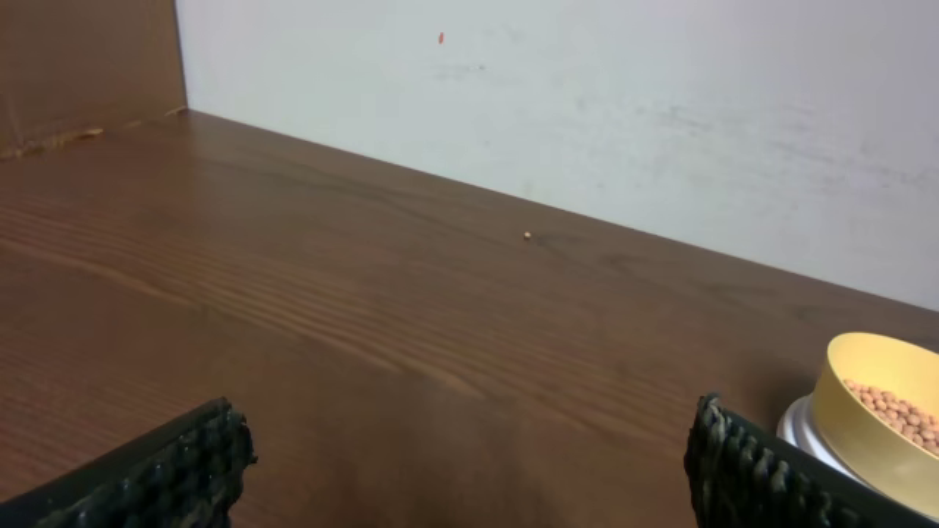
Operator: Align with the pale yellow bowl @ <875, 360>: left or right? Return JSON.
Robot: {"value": "right"}
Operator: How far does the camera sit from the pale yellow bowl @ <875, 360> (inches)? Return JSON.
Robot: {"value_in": 12.3}
